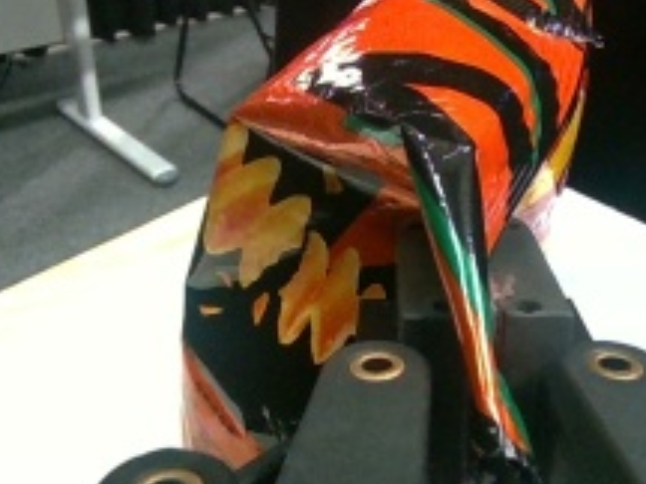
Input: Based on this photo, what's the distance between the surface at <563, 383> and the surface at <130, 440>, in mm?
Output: The distance is about 345 mm.
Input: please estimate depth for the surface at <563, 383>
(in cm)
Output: Roughly 7.1 cm.
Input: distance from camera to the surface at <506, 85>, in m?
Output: 0.099 m from the camera.
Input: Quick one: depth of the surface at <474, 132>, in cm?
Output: 9.2 cm.
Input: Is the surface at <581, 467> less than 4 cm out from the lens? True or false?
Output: False
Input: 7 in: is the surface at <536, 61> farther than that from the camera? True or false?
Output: False
